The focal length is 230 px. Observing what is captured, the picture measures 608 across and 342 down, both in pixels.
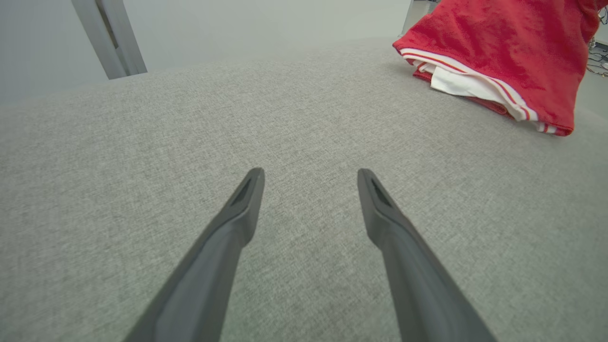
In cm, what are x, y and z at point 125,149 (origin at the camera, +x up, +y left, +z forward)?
(0.9, 12.2, 15.3)

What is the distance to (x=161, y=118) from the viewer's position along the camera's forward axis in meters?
0.182

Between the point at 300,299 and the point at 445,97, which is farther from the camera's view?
the point at 445,97

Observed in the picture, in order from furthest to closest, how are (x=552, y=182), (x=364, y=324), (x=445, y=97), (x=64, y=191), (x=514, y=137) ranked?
(x=445, y=97)
(x=514, y=137)
(x=552, y=182)
(x=64, y=191)
(x=364, y=324)

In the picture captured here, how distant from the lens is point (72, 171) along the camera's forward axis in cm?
13.6

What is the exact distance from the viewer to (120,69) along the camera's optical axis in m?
0.470

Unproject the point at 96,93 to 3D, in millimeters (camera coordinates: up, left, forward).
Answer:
(65, 198, 210)

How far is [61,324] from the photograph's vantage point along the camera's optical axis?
0.083 m

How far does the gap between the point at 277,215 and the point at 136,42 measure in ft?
1.792

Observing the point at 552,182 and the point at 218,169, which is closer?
the point at 218,169

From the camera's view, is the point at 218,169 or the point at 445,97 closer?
the point at 218,169

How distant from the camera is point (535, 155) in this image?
201mm

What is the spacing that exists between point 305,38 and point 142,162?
2.227ft

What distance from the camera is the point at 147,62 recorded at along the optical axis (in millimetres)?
493

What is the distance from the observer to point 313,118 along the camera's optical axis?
0.648 ft

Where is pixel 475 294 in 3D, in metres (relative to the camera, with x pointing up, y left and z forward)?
(-0.066, -0.084, 0.110)

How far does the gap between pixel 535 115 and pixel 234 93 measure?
0.979ft

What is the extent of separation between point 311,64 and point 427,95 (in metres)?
0.142

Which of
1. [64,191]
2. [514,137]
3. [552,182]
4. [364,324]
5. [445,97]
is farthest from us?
[445,97]

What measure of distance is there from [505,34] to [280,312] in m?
0.335

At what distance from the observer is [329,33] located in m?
0.744

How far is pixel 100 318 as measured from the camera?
0.086 m

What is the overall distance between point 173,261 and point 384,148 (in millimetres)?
153
